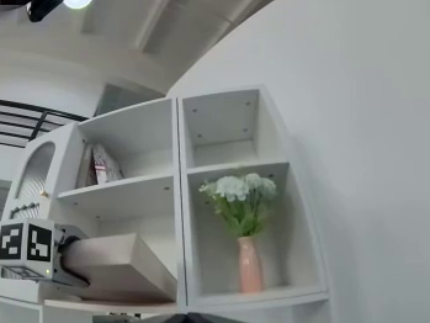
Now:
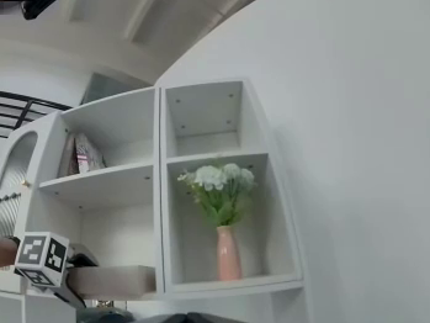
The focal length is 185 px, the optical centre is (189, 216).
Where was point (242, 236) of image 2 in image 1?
[263, 246]
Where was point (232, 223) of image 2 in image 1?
[253, 234]
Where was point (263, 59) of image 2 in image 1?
[276, 66]
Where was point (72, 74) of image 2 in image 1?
[85, 85]
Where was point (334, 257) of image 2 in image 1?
[356, 266]
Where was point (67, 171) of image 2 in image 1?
[85, 182]
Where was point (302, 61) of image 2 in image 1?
[316, 66]
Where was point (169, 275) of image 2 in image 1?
[192, 287]
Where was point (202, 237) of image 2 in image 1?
[223, 248]
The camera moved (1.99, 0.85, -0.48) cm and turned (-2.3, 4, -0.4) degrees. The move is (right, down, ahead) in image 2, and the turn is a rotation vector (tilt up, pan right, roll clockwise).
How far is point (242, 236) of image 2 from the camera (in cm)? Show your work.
In image 1: (263, 246)
Lens distortion: small
Without the rotation = (263, 246) rotated by (2.3, -4, 0.4) degrees = (248, 238)
Parallax in x = 248 - 242 = 6 px, too small to triangulate
Depth ≈ 57.8 cm
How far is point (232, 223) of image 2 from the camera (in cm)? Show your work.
In image 1: (253, 234)
Lens distortion: small
Without the rotation = (253, 234) rotated by (2.3, -4, 0.4) degrees = (239, 227)
Parallax in x = 239 - 232 = 7 px, too small to triangulate
Depth ≈ 45.1 cm
